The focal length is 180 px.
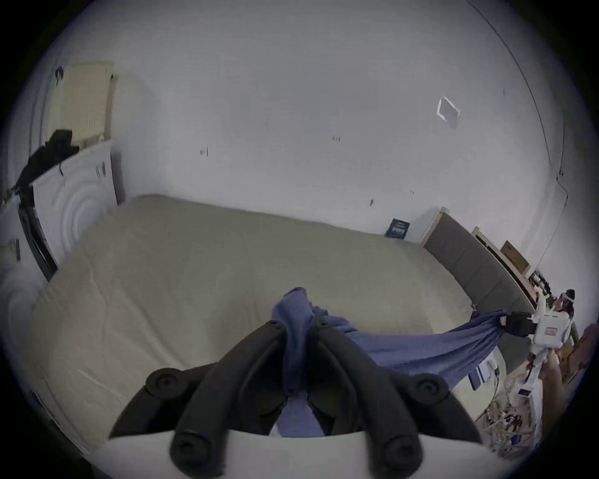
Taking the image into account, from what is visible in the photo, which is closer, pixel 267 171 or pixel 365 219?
pixel 267 171

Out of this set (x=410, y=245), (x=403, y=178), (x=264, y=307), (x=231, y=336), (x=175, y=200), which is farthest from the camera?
(x=410, y=245)

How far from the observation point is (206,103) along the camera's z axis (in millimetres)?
603

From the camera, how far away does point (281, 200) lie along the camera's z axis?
0.938m

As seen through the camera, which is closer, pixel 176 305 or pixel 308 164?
pixel 176 305

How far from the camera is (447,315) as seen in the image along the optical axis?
0.571 meters

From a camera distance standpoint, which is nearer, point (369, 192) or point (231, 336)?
point (231, 336)

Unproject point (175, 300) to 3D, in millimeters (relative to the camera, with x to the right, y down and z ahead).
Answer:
(-332, 160, 378)

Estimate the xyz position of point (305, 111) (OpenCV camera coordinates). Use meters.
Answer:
(0.025, -0.604, 0.692)

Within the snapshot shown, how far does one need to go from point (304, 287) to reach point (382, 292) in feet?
1.039

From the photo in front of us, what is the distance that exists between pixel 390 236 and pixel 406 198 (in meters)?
0.290

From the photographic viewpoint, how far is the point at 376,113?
70.5 centimetres

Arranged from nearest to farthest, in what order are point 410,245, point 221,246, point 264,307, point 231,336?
point 231,336, point 264,307, point 221,246, point 410,245

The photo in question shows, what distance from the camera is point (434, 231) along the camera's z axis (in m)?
1.047

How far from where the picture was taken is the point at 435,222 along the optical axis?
105.2cm

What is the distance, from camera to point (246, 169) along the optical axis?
82.5 cm

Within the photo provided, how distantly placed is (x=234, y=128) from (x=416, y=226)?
1.338 m

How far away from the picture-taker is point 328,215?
3.340 ft

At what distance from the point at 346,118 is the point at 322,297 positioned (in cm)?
81.4

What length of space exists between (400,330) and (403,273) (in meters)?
0.361

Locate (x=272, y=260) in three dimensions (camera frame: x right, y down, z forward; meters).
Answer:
(-0.099, 0.074, 0.624)

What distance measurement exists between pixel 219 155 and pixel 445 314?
1.320 meters

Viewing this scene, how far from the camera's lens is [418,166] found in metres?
0.880
